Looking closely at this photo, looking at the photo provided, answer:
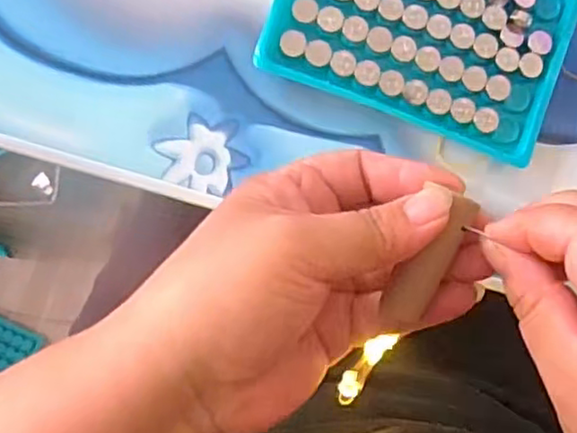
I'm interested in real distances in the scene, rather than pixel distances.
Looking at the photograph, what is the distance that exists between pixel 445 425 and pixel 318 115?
0.14 metres

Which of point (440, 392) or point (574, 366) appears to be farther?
point (440, 392)

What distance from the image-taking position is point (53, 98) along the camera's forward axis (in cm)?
29.0

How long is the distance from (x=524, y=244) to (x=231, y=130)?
14.1 cm

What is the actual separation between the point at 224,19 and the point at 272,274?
14.1 centimetres

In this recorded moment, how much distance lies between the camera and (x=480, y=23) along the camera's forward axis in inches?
11.10

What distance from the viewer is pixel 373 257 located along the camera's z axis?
0.685 ft

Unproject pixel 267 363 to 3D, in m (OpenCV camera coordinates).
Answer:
(-0.006, 0.047, 0.207)

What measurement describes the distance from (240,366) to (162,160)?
0.12 metres

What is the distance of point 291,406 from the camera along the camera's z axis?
0.756 feet

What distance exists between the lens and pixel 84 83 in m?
0.29

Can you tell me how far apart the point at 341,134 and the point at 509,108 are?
0.08 metres

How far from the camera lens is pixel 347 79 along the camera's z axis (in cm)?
28.2

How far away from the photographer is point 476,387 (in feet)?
0.86

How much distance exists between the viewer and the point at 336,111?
11.25 inches

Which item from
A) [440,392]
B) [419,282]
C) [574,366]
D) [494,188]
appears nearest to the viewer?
[574,366]

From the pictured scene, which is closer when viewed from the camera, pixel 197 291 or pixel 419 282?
pixel 197 291

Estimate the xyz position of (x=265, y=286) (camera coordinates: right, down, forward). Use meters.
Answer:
(-0.006, 0.021, 0.195)

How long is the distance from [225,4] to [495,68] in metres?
0.12

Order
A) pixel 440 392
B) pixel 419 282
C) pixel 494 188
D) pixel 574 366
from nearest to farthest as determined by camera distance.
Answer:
1. pixel 574 366
2. pixel 419 282
3. pixel 440 392
4. pixel 494 188

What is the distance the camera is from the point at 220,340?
194mm

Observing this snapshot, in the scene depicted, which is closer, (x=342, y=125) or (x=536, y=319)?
(x=536, y=319)

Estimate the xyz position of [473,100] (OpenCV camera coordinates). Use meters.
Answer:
(0.083, -0.052, 0.280)
